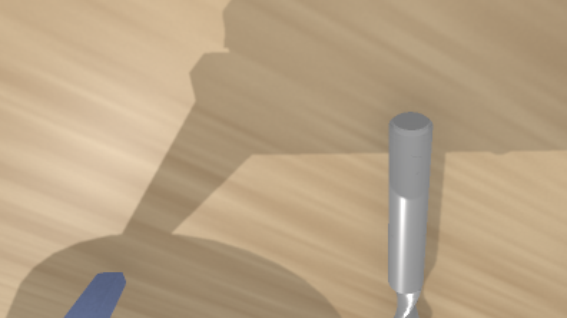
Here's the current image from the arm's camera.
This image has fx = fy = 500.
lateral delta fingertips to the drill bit 7 millimeters to the right
